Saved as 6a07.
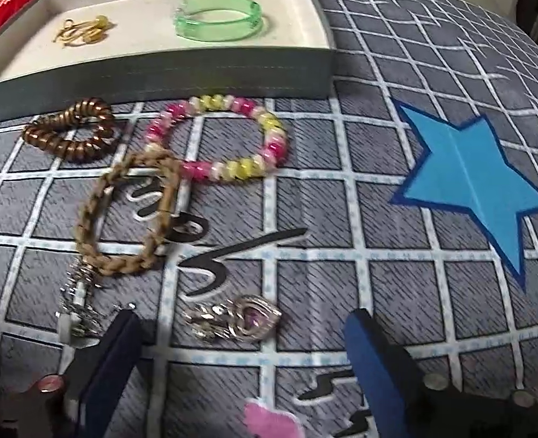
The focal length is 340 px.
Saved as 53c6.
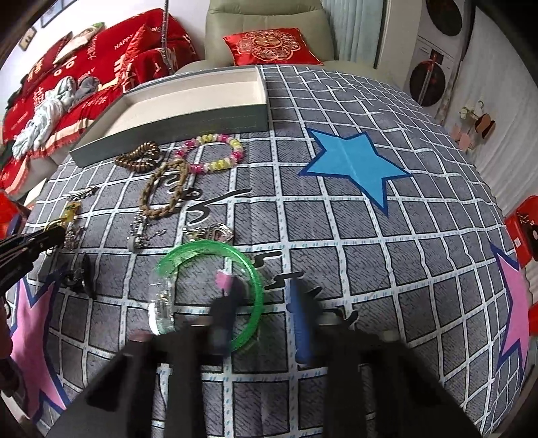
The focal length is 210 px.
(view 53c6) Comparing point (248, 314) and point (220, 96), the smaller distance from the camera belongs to point (248, 314).
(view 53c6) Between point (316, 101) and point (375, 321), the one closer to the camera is point (375, 321).
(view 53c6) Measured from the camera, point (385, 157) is 201 mm away.
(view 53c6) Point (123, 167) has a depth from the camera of 198 mm.
